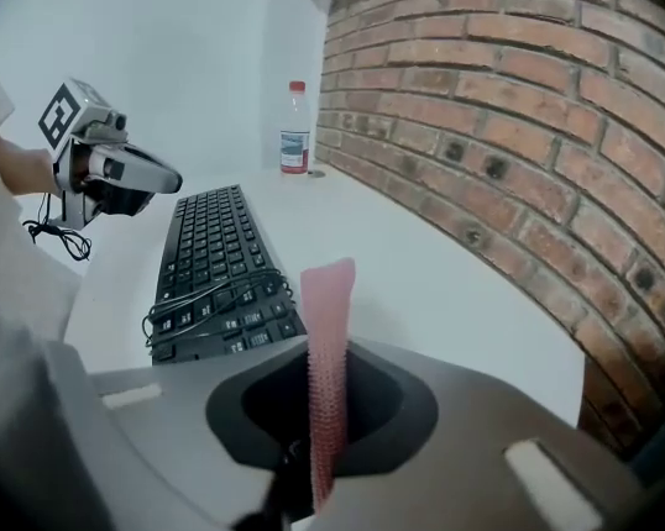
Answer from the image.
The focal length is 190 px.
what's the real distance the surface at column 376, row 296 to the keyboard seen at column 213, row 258 Around 18.6 centimeters.
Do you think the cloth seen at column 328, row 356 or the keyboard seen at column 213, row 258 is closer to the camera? The cloth.
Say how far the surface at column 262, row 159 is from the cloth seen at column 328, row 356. Around 69.6 centimeters.
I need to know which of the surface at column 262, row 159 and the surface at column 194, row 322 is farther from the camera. The surface at column 262, row 159.
